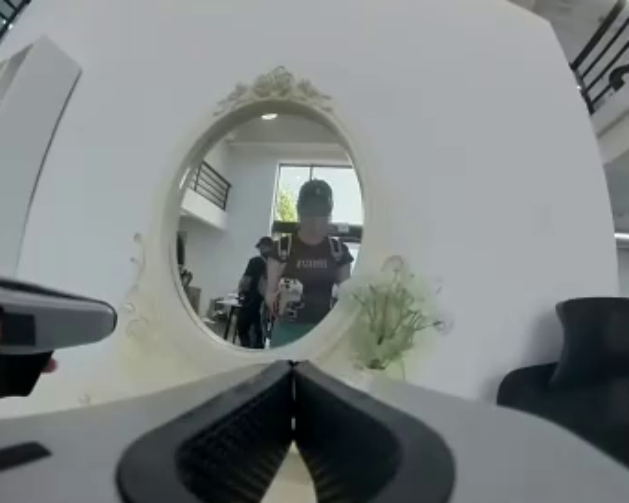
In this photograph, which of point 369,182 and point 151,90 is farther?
point 151,90

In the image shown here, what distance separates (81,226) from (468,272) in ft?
3.317

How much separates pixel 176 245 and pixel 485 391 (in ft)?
2.488

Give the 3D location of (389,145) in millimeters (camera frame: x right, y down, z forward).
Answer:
(170, -232, 579)

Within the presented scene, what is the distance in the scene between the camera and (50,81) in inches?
27.53

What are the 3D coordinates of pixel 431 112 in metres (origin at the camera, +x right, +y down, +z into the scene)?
(0.283, -0.322, 0.585)

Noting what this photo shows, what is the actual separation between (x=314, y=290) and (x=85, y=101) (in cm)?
108.6

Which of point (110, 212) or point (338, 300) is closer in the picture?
point (338, 300)

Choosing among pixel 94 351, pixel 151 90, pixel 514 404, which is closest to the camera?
pixel 514 404

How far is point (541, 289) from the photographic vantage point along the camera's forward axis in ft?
1.705

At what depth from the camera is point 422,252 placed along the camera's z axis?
546 millimetres

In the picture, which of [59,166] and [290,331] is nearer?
[290,331]

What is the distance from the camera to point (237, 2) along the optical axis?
70.7 centimetres

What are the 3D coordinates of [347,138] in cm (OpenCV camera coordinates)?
(7.4, -24.4, 57.0)

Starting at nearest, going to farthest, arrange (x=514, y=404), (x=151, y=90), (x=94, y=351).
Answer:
(x=514, y=404), (x=94, y=351), (x=151, y=90)

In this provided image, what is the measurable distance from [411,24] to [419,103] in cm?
30.4

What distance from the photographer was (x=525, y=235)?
53.5 cm

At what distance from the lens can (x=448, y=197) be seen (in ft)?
1.827

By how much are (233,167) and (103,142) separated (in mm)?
486

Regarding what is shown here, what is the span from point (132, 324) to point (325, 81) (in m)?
0.754

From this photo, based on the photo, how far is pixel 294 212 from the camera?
23.80 inches

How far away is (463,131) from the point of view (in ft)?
1.886

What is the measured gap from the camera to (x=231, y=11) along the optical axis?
70.1cm
